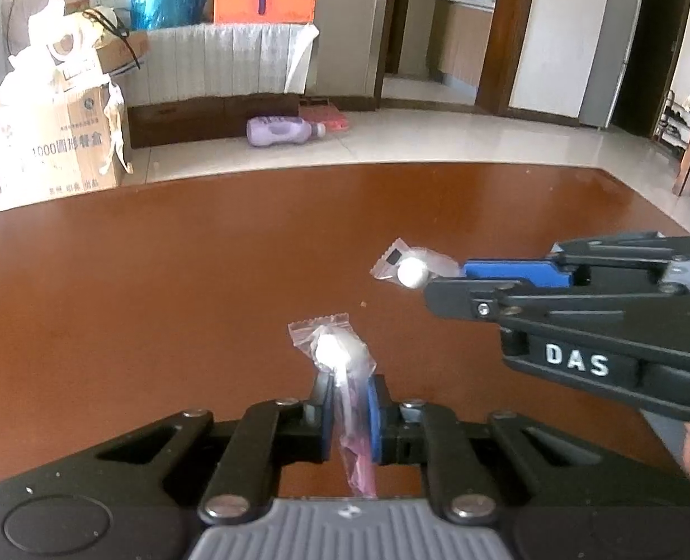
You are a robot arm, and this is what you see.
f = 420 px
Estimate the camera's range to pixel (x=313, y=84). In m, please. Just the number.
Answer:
2.04
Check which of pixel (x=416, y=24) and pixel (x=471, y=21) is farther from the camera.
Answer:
pixel (x=416, y=24)
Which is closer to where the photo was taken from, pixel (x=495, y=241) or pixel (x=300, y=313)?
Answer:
pixel (x=300, y=313)
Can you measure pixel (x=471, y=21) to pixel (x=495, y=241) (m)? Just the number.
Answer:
3.31
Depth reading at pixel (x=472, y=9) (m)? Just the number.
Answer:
2.70
